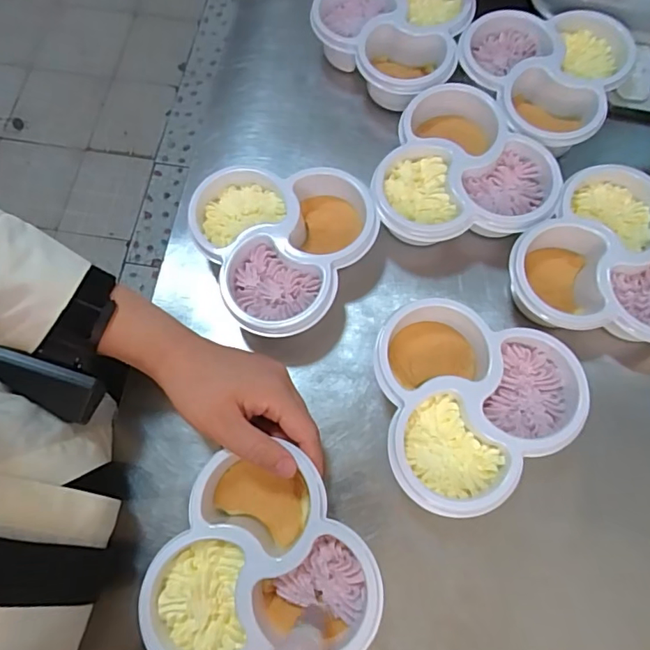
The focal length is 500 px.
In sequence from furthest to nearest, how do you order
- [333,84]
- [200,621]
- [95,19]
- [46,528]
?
1. [95,19]
2. [333,84]
3. [200,621]
4. [46,528]

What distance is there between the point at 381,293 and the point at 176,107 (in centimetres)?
122.3

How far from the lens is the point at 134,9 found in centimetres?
146.5

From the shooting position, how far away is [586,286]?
0.38 metres

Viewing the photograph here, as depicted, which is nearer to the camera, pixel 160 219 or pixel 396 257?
pixel 396 257

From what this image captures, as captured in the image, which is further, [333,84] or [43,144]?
[43,144]

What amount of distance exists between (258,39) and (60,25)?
1.35 metres

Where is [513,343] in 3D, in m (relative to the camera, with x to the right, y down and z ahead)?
(0.134, 0.013, 0.357)

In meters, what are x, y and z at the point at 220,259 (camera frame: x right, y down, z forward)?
(-0.079, -0.049, 0.380)

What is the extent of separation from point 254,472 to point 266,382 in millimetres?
69

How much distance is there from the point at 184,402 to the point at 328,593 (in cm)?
15.1

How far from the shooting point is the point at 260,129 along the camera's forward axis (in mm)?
460

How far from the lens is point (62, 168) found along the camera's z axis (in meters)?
1.33

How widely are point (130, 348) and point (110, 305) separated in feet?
0.10

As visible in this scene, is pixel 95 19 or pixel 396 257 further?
pixel 95 19

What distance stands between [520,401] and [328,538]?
160 millimetres

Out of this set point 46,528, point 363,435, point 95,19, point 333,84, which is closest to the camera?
point 46,528

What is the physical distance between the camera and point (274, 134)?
45.7cm

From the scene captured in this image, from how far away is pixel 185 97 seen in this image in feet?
4.58

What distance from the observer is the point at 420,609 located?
0.34m

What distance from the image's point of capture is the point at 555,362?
358 mm

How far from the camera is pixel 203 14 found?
1.48 m

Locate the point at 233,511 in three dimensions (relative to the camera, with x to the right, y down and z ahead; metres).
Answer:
(-0.063, 0.129, 0.347)
